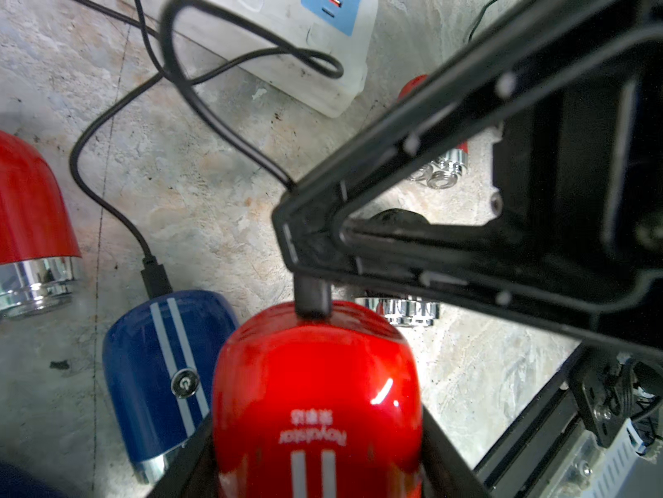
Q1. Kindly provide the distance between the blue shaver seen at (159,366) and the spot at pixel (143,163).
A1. Roughly 9.6cm

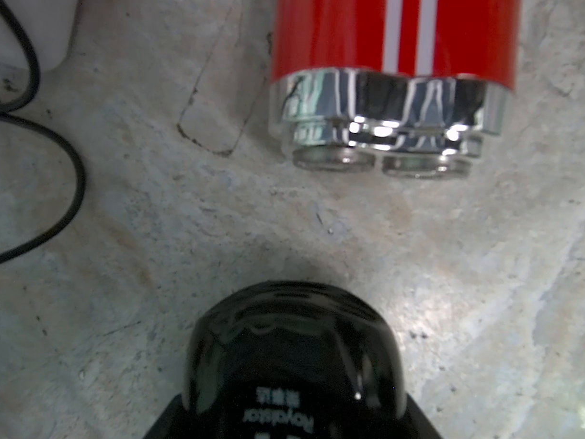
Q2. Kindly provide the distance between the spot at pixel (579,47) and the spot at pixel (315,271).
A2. Roughly 10.2cm

